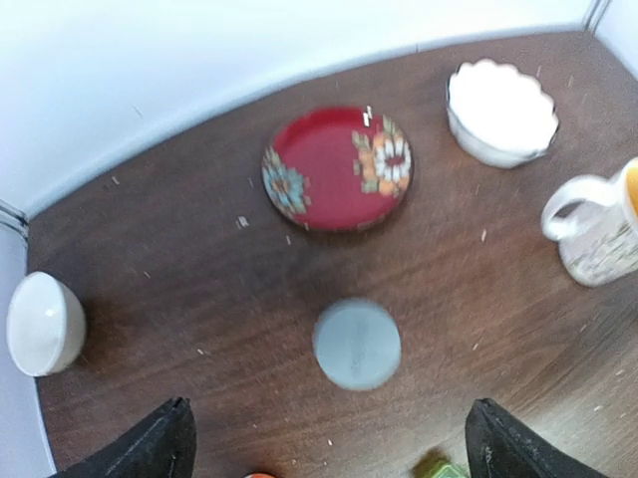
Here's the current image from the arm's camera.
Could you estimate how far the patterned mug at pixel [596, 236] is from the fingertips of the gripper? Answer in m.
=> 0.289 meters
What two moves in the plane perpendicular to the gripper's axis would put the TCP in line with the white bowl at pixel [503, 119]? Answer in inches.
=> Right 7.6 inches, up 3.4 inches
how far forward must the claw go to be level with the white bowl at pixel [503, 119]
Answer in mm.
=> 294 millimeters
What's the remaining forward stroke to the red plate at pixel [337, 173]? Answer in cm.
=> 29.1 centimeters
